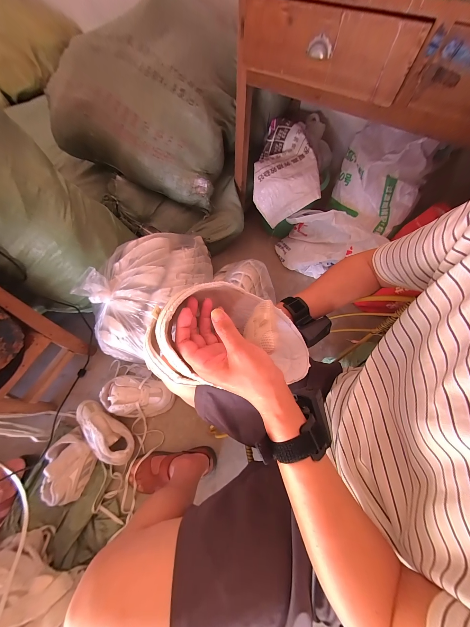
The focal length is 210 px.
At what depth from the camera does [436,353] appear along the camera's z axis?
0.236 m

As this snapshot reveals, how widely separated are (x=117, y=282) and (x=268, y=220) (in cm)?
72.0

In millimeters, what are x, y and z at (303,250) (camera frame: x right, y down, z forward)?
(336, -307, 1039)

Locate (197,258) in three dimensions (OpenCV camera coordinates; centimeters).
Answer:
(-14.2, -20.7, 80.0)

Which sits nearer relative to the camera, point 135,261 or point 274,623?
point 274,623

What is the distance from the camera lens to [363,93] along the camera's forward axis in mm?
548

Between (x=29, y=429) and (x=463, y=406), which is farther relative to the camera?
(x=29, y=429)

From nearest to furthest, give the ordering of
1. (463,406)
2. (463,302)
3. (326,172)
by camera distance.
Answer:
(463,406)
(463,302)
(326,172)

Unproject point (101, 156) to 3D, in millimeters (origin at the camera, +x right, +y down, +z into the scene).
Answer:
(-537, -633, 850)

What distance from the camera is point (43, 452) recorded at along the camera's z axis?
0.704 m

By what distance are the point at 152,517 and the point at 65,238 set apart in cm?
65.6

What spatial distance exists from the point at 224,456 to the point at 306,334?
24.02 inches

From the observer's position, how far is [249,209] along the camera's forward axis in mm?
1164

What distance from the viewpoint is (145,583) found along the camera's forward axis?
10.24 inches

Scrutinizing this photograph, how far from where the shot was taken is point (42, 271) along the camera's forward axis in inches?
22.88

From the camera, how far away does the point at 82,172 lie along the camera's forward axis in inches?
41.71

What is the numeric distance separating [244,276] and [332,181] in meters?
0.810

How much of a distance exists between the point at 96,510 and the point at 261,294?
0.832 meters

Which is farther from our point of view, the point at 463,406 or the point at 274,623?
the point at 274,623

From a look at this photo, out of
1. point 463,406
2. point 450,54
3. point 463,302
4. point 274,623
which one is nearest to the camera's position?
point 463,406

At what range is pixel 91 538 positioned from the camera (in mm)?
607

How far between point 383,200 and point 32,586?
146.6cm

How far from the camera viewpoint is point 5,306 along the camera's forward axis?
1.743ft
